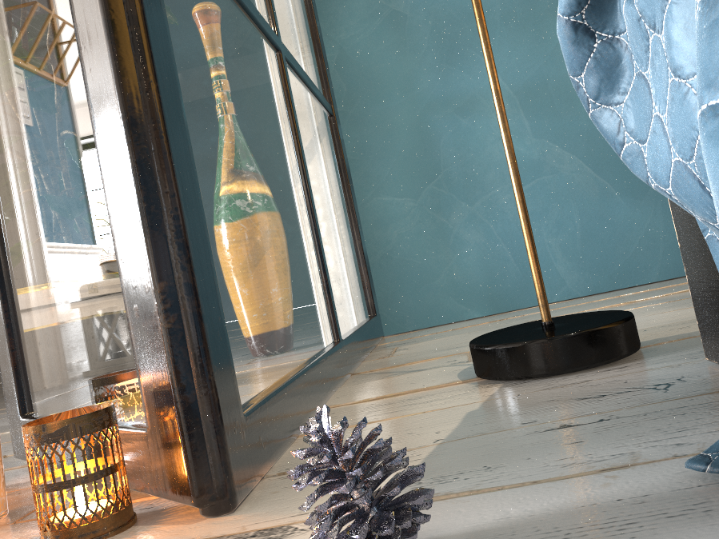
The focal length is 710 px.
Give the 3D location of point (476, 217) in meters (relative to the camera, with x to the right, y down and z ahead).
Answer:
(0.32, -0.15, 1.94)

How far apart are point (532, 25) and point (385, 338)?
0.96 meters

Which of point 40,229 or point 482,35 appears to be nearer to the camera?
point 40,229

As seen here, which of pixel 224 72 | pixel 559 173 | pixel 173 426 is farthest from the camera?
pixel 559 173

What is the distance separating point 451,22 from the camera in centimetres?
195

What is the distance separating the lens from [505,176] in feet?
6.34

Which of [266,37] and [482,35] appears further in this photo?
[266,37]

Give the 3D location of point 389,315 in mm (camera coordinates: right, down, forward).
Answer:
(85, 127, 1979)

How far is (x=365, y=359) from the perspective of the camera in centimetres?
154

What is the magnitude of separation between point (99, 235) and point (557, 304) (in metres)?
1.40

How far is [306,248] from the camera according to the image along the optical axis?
3.95 ft

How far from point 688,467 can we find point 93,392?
0.61 meters

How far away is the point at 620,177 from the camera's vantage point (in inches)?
74.5

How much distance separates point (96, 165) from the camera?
0.71 meters

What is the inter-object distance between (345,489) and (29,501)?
0.59 m

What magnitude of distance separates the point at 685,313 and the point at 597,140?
2.70ft

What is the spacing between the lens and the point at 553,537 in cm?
42

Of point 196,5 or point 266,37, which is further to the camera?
point 266,37

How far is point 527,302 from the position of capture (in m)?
1.93

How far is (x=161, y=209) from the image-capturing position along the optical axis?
24.4 inches

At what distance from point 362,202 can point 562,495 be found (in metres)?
1.54

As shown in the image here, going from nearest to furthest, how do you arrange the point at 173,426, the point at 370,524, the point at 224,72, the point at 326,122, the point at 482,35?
the point at 370,524 < the point at 173,426 < the point at 224,72 < the point at 482,35 < the point at 326,122

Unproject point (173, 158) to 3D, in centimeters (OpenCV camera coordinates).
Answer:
(-17, -10, 63)
